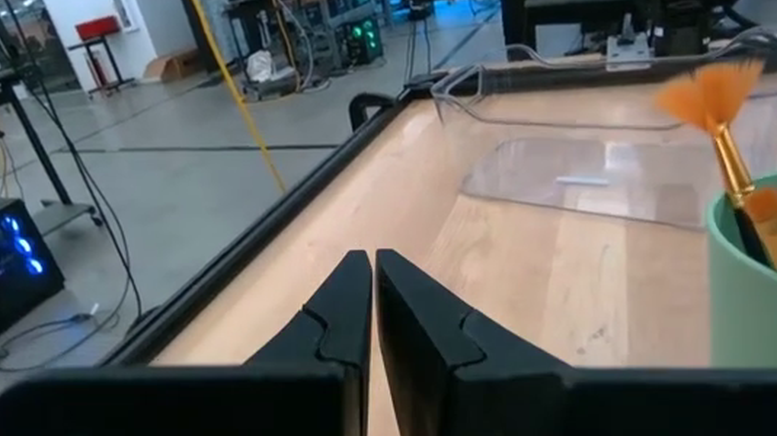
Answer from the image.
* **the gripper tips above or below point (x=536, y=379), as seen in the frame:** above
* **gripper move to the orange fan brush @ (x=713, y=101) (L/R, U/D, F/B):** right: 0.132 metres, up: 0.026 metres, forward: 0.075 metres
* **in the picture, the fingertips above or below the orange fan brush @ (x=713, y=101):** below
